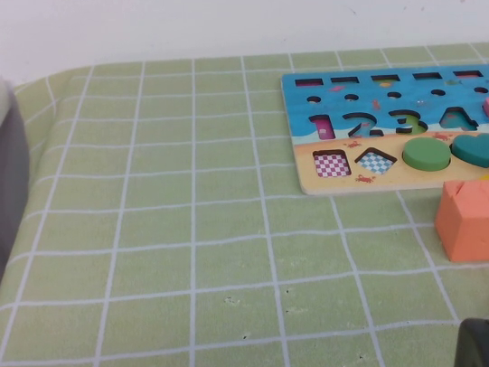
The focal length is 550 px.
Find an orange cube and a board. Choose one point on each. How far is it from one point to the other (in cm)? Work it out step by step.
Orange cube: at (479, 216), depth: about 30.7 cm
Board: at (354, 121), depth: about 44.8 cm
Offset in the image plane: about 9.4 cm
Depth offset = 44.8 - 30.7 = 14.1 cm
Total distance = sqrt(offset in the image plane^2 + depth offset^2) = sqrt(9.4^2 + 14.1^2) = 16.9 cm
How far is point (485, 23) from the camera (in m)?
0.58
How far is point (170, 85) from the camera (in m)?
0.50
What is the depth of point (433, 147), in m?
0.40
